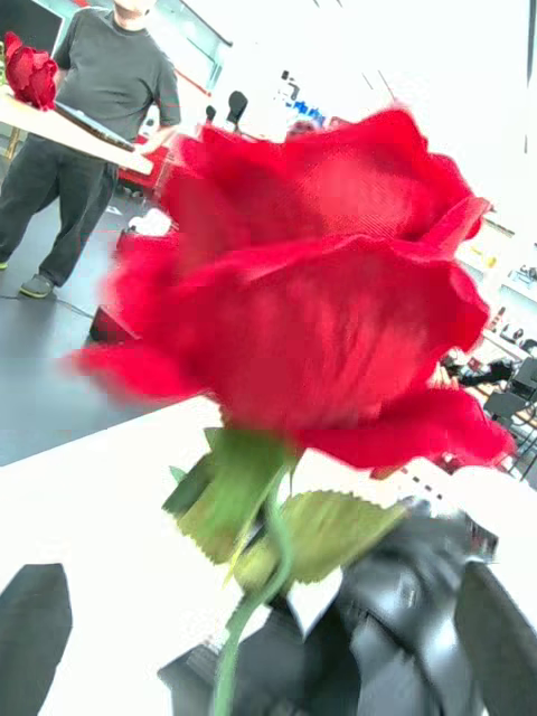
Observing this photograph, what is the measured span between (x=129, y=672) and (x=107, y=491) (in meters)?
0.20

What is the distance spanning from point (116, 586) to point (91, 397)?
65.80 inches

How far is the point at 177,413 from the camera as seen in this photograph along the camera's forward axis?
737 millimetres

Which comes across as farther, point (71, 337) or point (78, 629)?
point (71, 337)

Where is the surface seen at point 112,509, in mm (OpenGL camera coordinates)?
(-177, -174, -503)

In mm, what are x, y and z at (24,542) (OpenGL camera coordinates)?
(-234, -178, -420)

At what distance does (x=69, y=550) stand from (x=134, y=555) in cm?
6.6

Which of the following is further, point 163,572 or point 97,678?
point 163,572

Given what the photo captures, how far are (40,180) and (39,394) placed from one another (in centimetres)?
111.0

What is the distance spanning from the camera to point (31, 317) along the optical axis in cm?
232.8

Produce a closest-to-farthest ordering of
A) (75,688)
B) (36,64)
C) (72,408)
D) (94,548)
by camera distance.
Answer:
(75,688)
(94,548)
(36,64)
(72,408)

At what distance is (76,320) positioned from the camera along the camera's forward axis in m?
2.51

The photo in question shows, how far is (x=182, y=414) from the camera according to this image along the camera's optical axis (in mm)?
741

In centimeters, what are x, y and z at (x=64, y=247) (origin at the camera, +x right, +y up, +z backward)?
(-114.1, 62.8, -247.0)

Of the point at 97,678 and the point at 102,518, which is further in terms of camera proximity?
the point at 102,518

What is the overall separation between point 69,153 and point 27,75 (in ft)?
5.68

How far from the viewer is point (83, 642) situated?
369mm

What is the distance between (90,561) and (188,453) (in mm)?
240

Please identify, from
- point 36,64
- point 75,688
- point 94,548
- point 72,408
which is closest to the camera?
point 75,688

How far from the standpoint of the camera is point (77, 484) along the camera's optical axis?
0.51 meters

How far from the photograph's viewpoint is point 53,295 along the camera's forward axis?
2.64 m

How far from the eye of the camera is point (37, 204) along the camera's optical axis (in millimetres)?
2252

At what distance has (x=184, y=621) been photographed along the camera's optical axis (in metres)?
0.43
